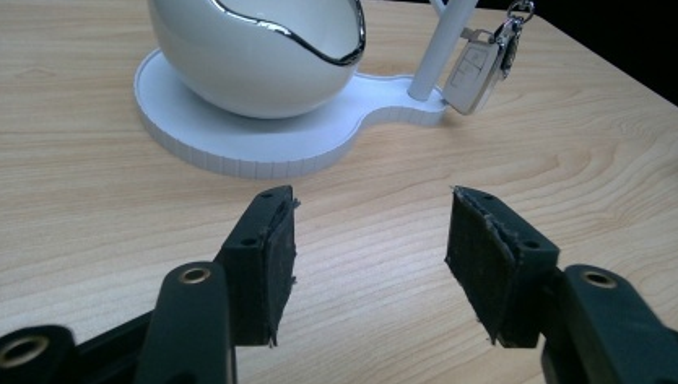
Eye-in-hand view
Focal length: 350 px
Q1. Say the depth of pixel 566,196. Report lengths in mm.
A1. Approx. 295 mm.

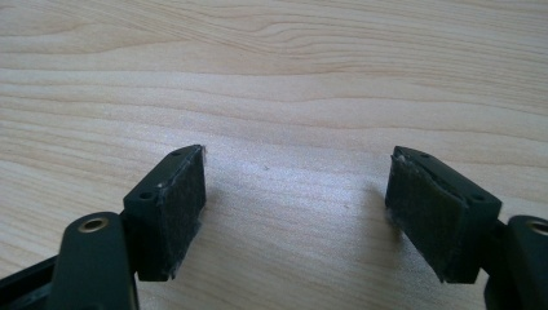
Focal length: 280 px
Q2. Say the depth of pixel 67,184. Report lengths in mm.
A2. Approx. 107 mm.

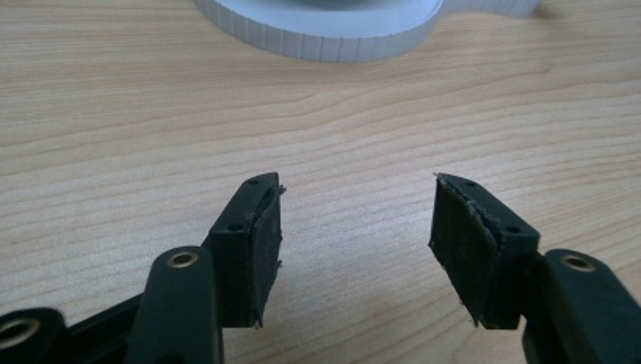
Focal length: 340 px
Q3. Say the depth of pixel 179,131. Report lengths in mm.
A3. Approx. 149 mm.

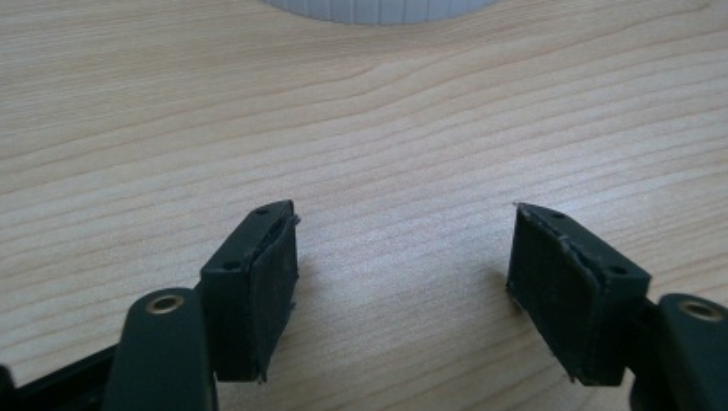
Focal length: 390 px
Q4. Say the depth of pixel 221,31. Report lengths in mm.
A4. Approx. 162 mm.

